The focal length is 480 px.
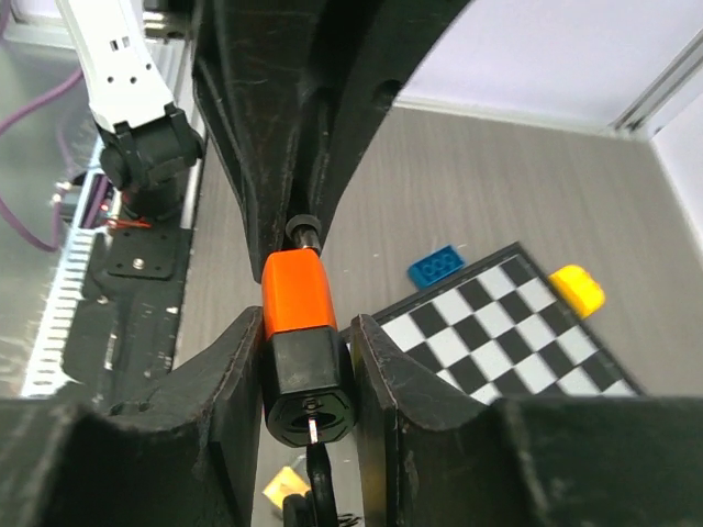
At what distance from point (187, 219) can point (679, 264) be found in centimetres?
67.0

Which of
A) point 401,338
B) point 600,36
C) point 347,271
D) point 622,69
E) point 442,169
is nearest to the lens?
point 401,338

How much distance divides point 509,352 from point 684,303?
301mm

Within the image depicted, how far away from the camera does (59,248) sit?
1.600 feet

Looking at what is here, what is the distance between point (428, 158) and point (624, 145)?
35.9cm

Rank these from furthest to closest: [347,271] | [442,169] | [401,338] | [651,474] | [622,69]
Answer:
[622,69] > [442,169] > [347,271] > [401,338] > [651,474]

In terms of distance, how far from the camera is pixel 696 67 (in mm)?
763

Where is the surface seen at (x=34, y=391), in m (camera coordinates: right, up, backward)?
(-0.292, -0.118, -0.415)

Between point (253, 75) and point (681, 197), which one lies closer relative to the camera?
point (253, 75)

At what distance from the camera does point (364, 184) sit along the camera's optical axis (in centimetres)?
63.2

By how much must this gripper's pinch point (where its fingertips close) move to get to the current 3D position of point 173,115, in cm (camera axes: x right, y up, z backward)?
(-15.1, 15.3, -27.6)

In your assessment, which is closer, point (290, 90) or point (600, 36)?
point (290, 90)

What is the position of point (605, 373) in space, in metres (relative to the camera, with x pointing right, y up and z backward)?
(0.283, -0.124, -0.548)

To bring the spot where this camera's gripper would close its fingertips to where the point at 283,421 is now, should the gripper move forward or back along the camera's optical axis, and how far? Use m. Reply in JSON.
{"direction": "back", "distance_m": 0.038}

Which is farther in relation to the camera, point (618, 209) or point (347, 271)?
point (618, 209)

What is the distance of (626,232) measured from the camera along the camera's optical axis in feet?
2.297

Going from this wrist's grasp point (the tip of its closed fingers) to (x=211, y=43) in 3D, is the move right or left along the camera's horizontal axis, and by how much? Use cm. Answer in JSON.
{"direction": "left", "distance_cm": 2.7}

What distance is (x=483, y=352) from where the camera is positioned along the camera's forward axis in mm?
525

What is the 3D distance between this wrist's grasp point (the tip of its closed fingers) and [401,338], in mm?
373

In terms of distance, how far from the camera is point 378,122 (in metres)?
0.137

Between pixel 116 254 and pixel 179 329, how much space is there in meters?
0.110

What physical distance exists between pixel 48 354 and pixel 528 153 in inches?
26.97

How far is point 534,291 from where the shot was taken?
0.583 meters

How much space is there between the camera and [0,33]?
614 millimetres

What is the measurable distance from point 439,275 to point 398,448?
1.649ft

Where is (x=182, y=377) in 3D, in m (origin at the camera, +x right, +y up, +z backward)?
(-0.032, -0.022, -0.088)

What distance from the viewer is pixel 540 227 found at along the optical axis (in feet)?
2.186
